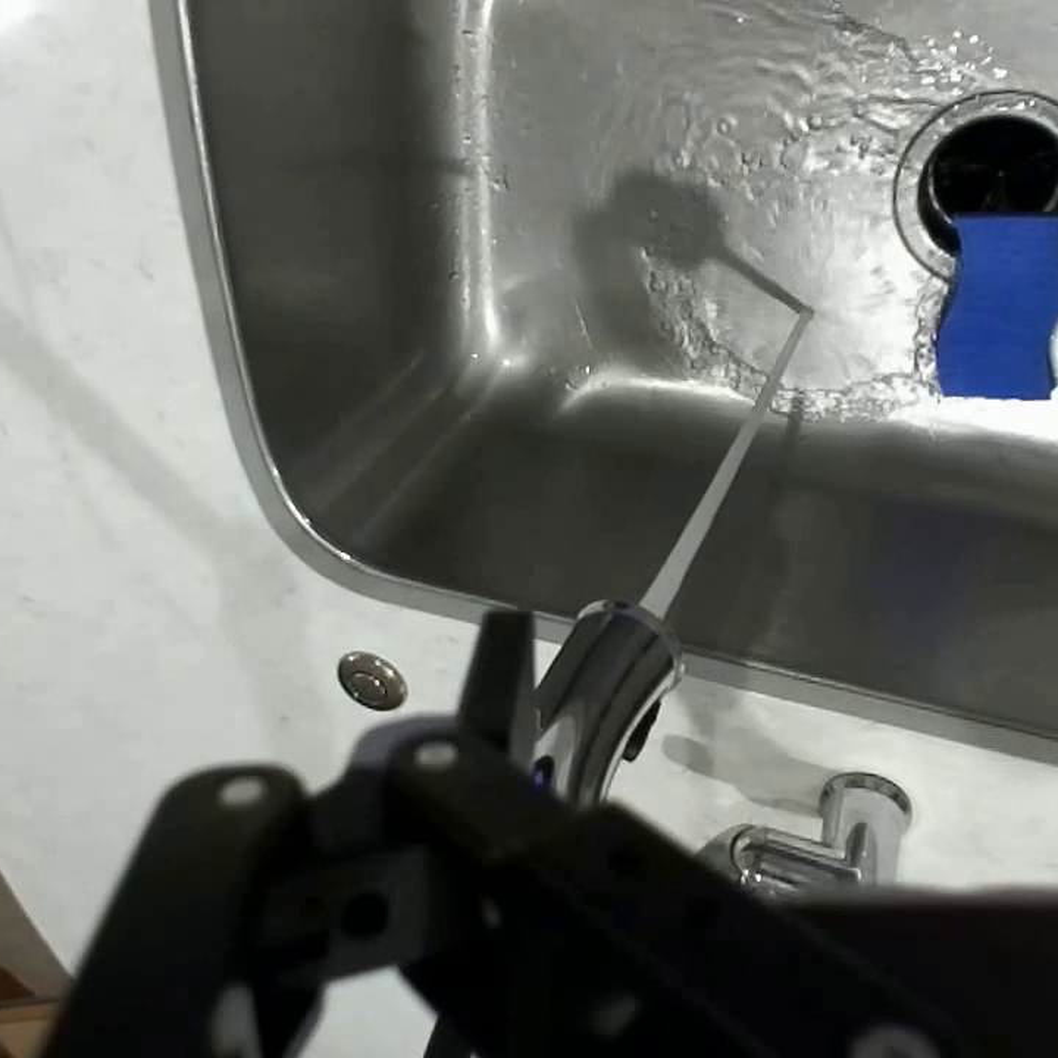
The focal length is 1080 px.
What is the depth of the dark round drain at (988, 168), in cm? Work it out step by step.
Physical size ≈ 5.8 cm
Edges: (970, 122), (1006, 212)
Size in the image = sqrt((1006 - 970)^2 + (212 - 122)^2) = 97 px
Depth = focal length * physical size / size in the image = 1080 * 5.8 / 97 = 64.6 cm
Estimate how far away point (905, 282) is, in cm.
69.5
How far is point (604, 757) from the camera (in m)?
0.381
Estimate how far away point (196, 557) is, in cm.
66.9
